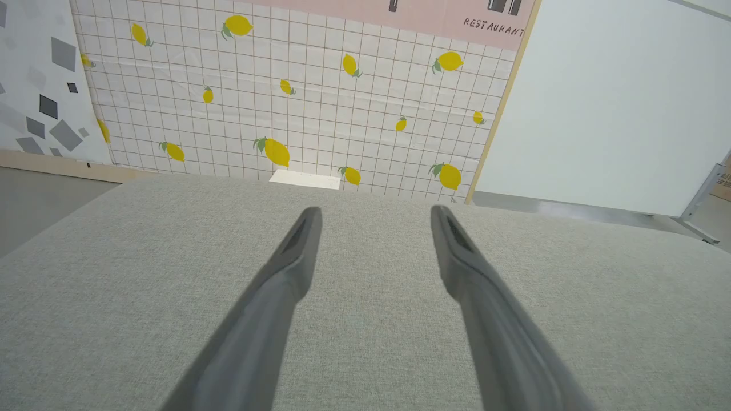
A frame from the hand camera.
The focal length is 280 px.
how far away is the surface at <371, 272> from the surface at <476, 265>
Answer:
About 21.2cm
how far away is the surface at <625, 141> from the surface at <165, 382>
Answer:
About 151.7cm
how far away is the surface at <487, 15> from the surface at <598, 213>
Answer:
About 107.0cm
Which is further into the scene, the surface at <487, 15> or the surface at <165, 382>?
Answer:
The surface at <487, 15>
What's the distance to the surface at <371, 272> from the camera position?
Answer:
About 28.0cm
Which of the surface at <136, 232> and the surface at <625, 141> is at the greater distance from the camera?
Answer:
The surface at <625, 141>
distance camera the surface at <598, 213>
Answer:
About 124.0cm
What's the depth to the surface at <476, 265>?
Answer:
About 7.8cm
